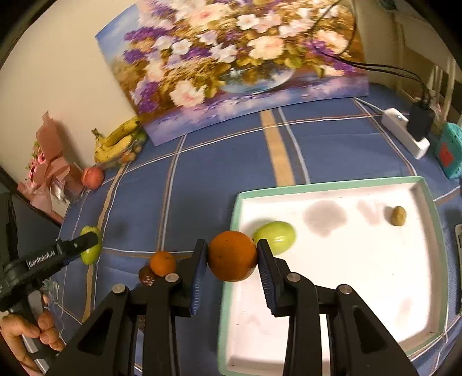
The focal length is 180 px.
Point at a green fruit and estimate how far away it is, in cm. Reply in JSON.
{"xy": [276, 237], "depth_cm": 17.8}
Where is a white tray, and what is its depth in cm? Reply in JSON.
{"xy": [332, 260], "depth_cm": 17.1}
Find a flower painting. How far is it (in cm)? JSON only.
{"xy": [231, 64], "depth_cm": 28.7}
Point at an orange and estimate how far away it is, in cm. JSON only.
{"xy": [232, 255], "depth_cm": 9.9}
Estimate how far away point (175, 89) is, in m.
0.331
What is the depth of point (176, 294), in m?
0.068
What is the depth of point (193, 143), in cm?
37.7
